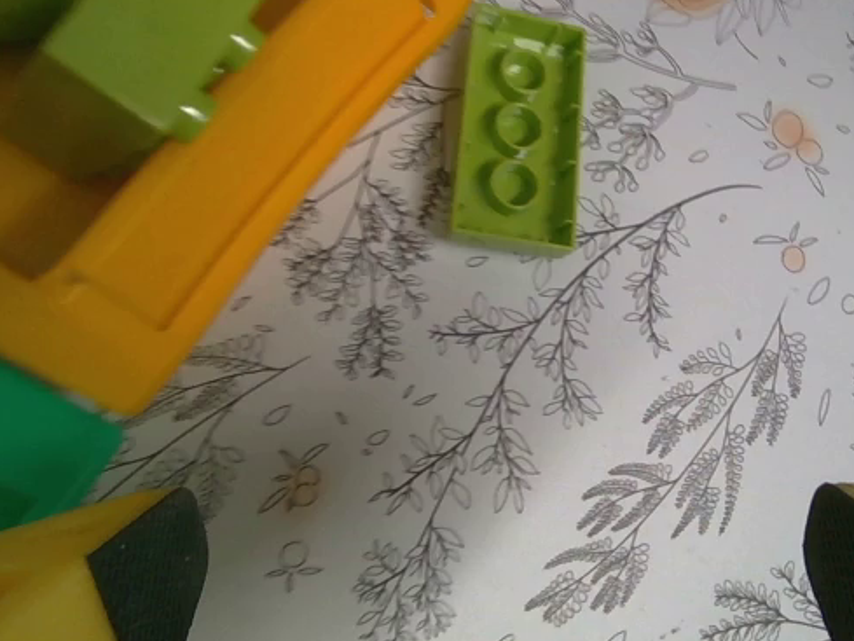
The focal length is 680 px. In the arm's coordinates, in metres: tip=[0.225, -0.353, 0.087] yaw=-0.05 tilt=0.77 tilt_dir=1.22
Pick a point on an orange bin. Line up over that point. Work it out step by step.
Orange bin: at (95, 282)
Going straight down, the gripper lands at: (420, 498)
Error right in the picture ≈ -0.061 m
Error up in the picture ≈ 0.035 m
Picture right, in the arm's axes = (cos(yaw), sin(yaw)) = (cos(-0.05), sin(-0.05)) = (0.999, -0.050)
Picture up, in the arm's axes = (-sin(yaw), cos(yaw)) = (0.050, 0.999)
Move = error right × picture right + error up × picture up = -0.061 × (0.999, -0.050) + 0.035 × (0.050, 0.999) = (-0.059, 0.038) m
Goal = tip + move = (0.225, -0.353) + (-0.059, 0.038) = (0.166, -0.315) m
Length of the move = √((-0.059)² + 0.038²) = 0.070 m
Lined up before the move (within 0.02 m)? 0.070 ≥ 0.02, so no
